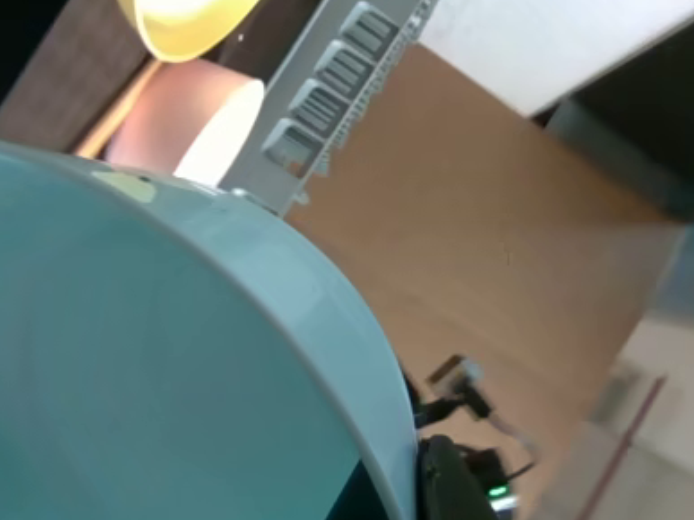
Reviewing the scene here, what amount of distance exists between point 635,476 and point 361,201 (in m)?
1.306

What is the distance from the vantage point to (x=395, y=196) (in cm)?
110.5

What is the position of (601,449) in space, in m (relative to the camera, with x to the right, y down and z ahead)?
(0.851, 0.633, 1.873)

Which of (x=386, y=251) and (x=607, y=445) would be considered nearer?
(x=386, y=251)

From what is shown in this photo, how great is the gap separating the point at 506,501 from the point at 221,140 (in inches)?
16.25

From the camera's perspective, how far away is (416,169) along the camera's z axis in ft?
3.633

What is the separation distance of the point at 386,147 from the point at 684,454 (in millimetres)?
1292

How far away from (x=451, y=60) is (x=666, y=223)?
57.2 centimetres

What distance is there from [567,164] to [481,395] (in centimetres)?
76.7

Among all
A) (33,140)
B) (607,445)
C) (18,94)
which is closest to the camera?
(18,94)

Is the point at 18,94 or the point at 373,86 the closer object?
the point at 18,94

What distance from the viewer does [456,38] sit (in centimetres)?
101.7

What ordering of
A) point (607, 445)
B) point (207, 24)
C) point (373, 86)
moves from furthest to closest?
point (607, 445)
point (373, 86)
point (207, 24)

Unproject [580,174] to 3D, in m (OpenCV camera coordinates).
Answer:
(0.477, -0.175, 1.151)

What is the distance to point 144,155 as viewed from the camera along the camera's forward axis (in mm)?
338

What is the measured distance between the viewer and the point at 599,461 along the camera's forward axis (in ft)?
6.083

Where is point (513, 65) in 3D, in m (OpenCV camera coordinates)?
(0.290, -0.338, 0.987)

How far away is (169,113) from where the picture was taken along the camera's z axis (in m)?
0.335

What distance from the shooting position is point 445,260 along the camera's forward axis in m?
1.129

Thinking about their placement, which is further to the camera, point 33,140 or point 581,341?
point 581,341

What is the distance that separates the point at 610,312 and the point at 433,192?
453 mm

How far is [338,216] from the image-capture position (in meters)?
1.097

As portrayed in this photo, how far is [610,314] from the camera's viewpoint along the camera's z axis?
1166 millimetres
